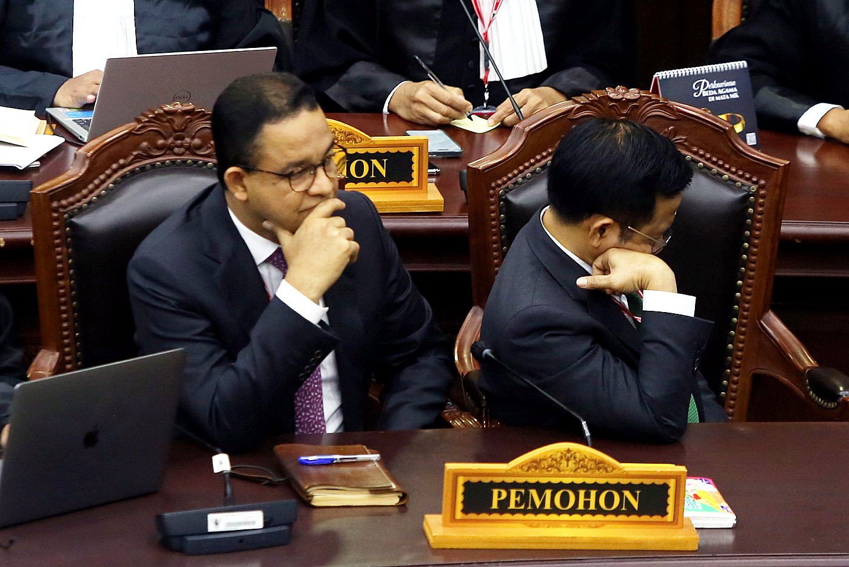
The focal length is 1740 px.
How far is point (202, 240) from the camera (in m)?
2.782
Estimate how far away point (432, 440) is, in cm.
255.1
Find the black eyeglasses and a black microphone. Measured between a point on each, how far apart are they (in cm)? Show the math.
Black eyeglasses: at (309, 171), depth ≈ 271.5 cm
Black microphone: at (490, 354), depth ≈ 261.9 cm
Difference in the image plane ≈ 39.5 cm
Depth difference = 271.5 - 261.9 = 9.6 cm
Straight-line distance = √(difference in the image plane² + depth difference²) = √(39.5² + 9.6²) = 40.6 cm
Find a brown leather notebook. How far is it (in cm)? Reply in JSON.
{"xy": [339, 478], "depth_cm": 236.8}
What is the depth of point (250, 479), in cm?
240.5
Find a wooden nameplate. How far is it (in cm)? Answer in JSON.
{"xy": [562, 504], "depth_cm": 227.5}
